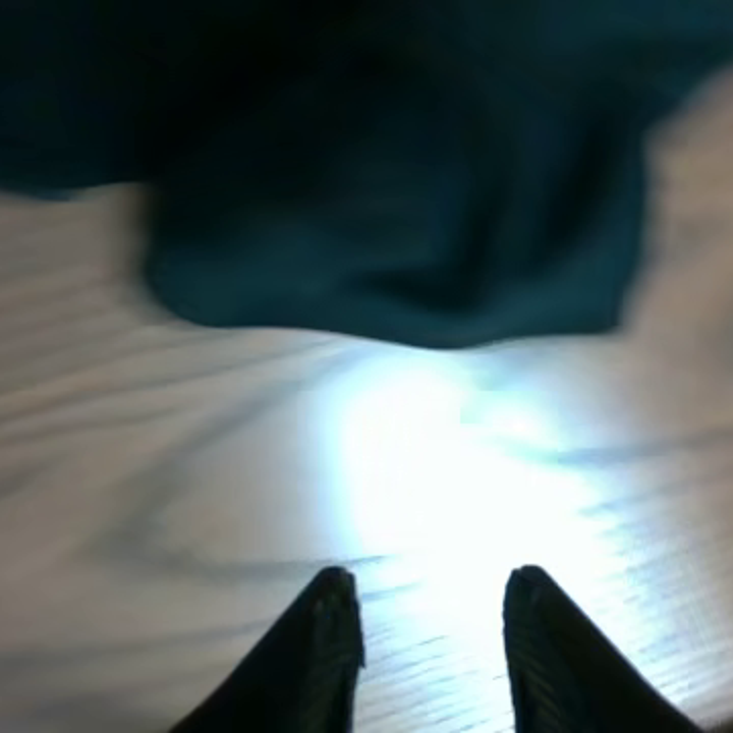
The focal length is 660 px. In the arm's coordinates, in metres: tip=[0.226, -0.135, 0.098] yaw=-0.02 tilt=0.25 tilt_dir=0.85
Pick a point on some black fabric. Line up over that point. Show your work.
Black fabric: pixel (379, 149)
Where the gripper would land: (368, 385)
Gap right in the image ~ 0.004 m
Gap up in the image ~ 0.068 m
Image right, in the arm's axes = (cos(yaw), sin(yaw)) = (cos(-0.02), sin(-0.02)) = (1.000, -0.020)
Image up, in the arm's axes = (-sin(yaw), cos(yaw)) = (0.020, 1.000)
Move = gap right * image right + gap up * image up = 0.004 * (1.000, -0.020) + 0.068 * (0.020, 1.000) = (0.005, 0.068) m
Target = tip + move = (0.226, -0.135) + (0.005, 0.068) = (0.231, -0.067) m
Length of the move = sqrt(0.005**2 + 0.068**2) = 0.068 m
Already lined up (within 0.02 m)? 0.068 >= 0.02, so no
